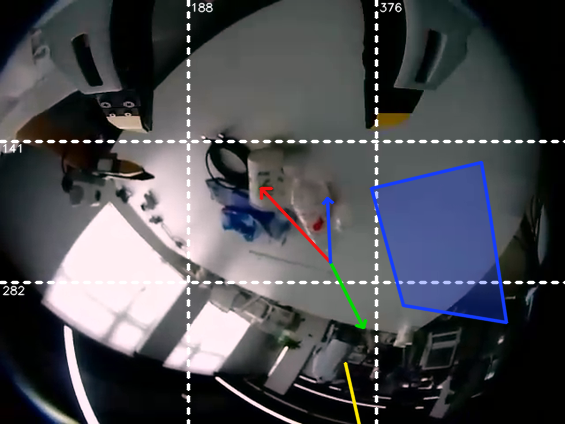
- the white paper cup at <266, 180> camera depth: 263 mm.
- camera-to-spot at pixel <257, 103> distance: 239 mm.
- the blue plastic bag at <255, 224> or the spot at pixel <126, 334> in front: The blue plastic bag at <255, 224>.
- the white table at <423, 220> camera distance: 218 mm.
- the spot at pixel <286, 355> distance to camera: 4199 mm.
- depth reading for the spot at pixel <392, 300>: 422 mm.
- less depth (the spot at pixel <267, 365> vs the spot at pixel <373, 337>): The spot at pixel <373, 337>.
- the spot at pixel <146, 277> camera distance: 2168 mm.
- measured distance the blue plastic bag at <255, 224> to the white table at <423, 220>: 341 mm.
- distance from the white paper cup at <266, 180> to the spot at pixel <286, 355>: 5968 mm.
